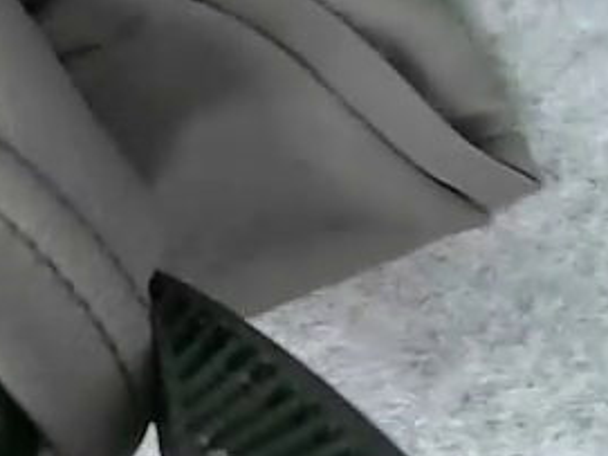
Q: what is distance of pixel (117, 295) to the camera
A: 11.2 cm.
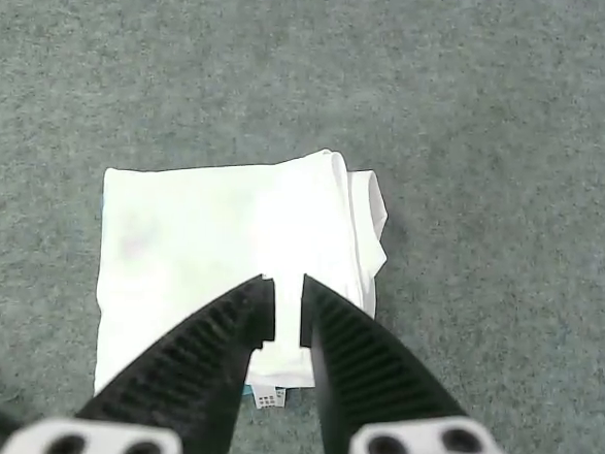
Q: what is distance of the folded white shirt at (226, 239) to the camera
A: 29.0 cm.
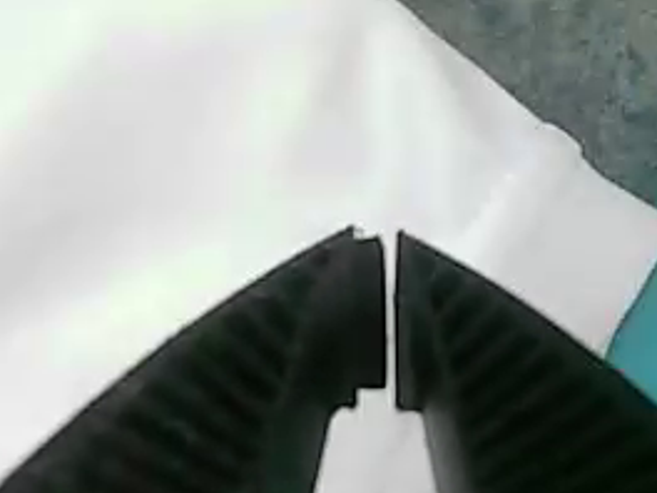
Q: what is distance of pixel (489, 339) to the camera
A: 11.3 cm.
